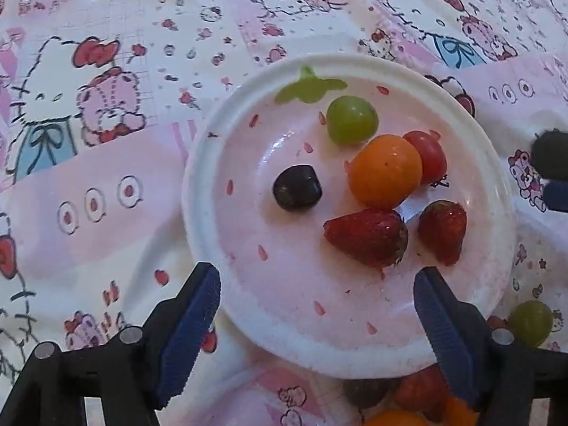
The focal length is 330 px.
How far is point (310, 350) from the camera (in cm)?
13.7
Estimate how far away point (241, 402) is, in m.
0.132
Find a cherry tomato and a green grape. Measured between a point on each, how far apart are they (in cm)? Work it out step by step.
Cherry tomato: pixel (433, 157), depth ≈ 19.2 cm
Green grape: pixel (350, 116), depth ≈ 19.1 cm
Offset across the image ≈ 5.7 cm
Depth offset = 19.2 - 19.1 = 0.1 cm
Straight-line distance = sqrt(offset across the image^2 + depth offset^2) = sqrt(5.7^2 + 0.1^2) = 5.7 cm
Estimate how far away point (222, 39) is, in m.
0.209
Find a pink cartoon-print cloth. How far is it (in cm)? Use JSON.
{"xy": [64, 87], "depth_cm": 17.0}
